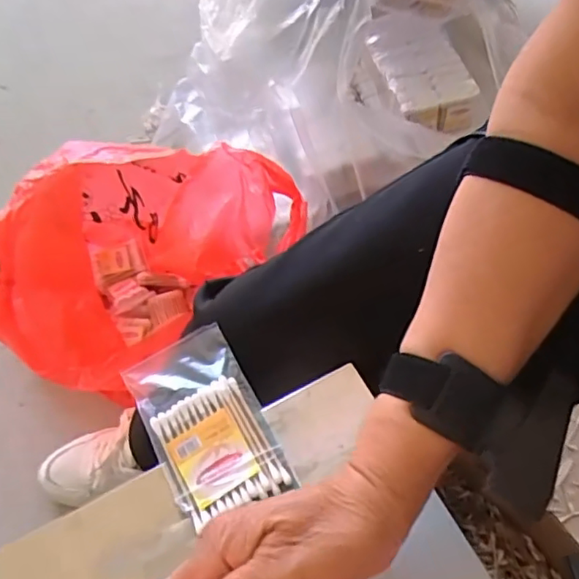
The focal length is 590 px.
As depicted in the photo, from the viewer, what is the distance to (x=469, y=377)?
10.59 inches

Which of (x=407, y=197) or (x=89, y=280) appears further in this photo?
(x=89, y=280)

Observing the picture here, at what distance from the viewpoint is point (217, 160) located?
0.774m

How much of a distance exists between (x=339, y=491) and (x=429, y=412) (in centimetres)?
5.4

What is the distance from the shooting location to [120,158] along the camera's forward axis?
2.426ft

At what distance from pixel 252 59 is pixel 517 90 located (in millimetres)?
505

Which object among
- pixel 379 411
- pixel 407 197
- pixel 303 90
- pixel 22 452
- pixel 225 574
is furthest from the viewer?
pixel 22 452

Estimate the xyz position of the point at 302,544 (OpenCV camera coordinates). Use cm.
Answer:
(0.5, 10.6, 24.8)

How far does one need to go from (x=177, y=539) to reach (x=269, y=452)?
0.222 ft

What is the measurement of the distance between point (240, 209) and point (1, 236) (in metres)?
0.285

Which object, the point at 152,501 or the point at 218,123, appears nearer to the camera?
the point at 152,501

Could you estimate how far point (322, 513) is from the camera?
259 millimetres

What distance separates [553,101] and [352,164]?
23.60 inches

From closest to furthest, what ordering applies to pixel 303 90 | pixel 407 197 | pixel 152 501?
1. pixel 152 501
2. pixel 407 197
3. pixel 303 90

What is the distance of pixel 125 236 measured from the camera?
0.917 metres

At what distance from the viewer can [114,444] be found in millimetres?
714

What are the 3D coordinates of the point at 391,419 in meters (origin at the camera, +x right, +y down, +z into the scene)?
(0.048, 0.061, 0.275)

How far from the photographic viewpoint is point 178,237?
75.1cm

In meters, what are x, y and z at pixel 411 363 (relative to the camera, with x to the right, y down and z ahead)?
(0.058, 0.035, 0.277)

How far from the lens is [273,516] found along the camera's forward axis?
25.6 centimetres

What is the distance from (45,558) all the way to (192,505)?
0.083m

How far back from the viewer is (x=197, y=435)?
0.347 meters
